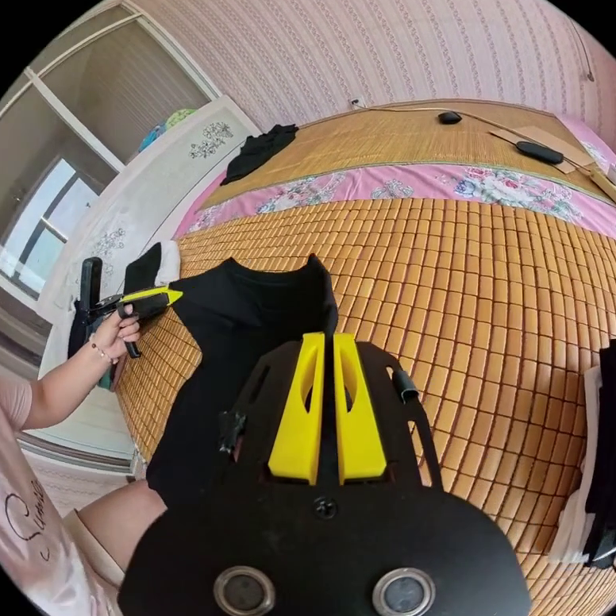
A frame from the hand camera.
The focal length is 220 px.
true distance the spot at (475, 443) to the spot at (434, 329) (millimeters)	179
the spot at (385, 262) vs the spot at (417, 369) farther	spot at (385, 262)
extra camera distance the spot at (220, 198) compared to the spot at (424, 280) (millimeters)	903
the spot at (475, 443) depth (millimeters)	202
